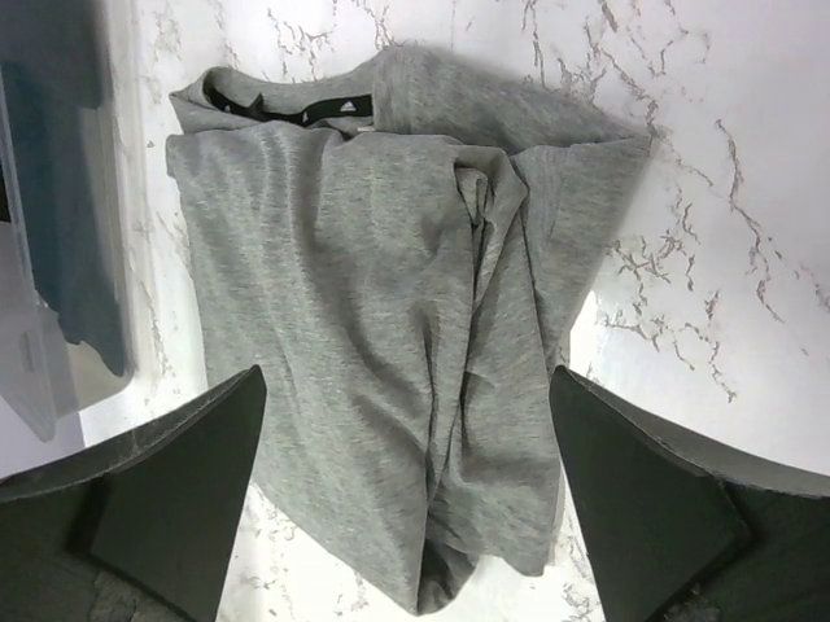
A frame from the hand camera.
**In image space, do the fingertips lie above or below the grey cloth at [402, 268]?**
below

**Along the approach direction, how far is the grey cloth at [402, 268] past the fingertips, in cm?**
7.3

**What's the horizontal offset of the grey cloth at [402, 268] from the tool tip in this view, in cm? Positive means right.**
-0.2

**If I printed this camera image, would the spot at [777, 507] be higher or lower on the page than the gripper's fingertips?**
lower

